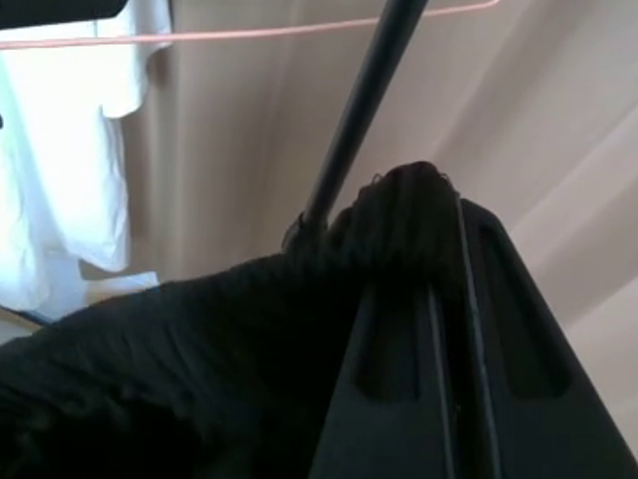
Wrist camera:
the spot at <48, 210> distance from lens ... 79.4 cm
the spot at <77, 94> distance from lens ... 64.1 cm
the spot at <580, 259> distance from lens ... 71.8 cm
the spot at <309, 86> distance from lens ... 70.4 cm
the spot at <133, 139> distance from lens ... 75.4 cm
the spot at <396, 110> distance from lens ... 70.4 cm
